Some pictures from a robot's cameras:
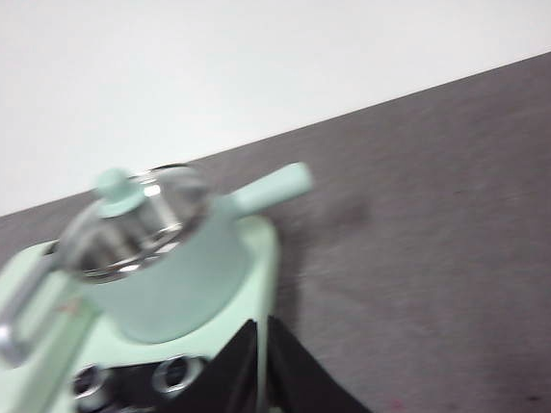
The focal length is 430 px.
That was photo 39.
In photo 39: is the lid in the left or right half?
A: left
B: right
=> A: left
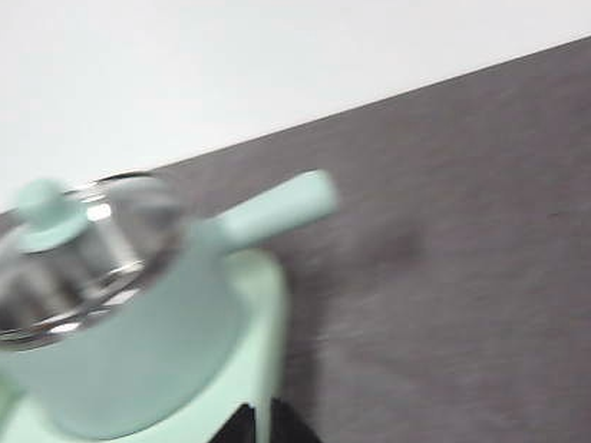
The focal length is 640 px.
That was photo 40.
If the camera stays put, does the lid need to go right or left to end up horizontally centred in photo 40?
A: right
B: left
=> A: right
